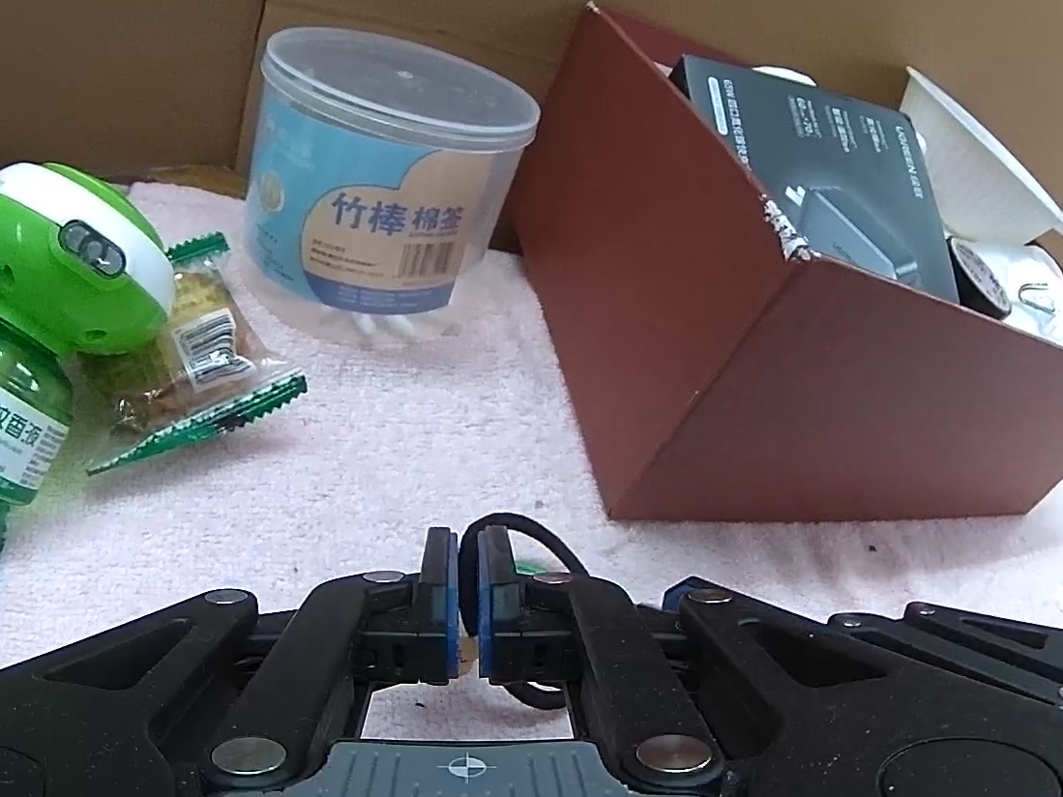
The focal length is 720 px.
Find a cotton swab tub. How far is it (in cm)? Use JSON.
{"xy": [374, 180], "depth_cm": 20.1}
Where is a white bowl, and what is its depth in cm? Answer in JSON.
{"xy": [985, 169], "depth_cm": 25.0}
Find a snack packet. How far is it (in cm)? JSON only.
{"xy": [204, 345], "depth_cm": 19.0}
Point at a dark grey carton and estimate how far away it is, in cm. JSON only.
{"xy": [819, 169], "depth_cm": 20.2}
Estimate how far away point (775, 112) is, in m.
0.20
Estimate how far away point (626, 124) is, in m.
0.23
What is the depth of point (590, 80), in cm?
26.4
